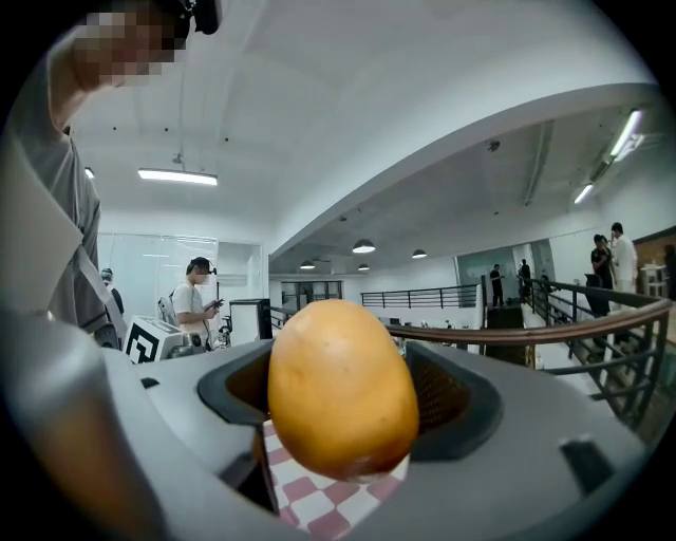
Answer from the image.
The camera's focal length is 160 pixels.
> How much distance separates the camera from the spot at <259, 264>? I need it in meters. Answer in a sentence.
The image puts the spot at <259, 264> at a depth of 3.16 m.
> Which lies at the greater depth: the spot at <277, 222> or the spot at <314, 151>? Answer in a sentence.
Of the two, the spot at <277, 222> and the spot at <314, 151>, the farther is the spot at <277, 222>.
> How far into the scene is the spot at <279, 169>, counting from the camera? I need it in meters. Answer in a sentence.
The estimated depth of the spot at <279, 169> from the camera is 2.78 m.
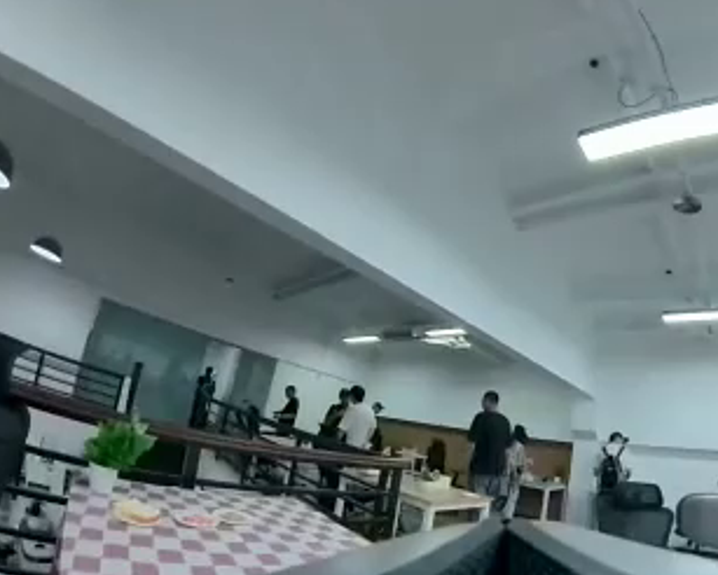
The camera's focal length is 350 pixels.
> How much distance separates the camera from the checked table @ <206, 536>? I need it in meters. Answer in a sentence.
The image puts the checked table @ <206, 536> at a depth of 0.97 m.
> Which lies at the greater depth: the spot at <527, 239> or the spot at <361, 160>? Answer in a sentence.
Of the two, the spot at <527, 239> and the spot at <361, 160>, the farther is the spot at <527, 239>.
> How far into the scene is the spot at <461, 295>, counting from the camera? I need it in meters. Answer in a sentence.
The estimated depth of the spot at <461, 295> from the camera is 2.69 m.
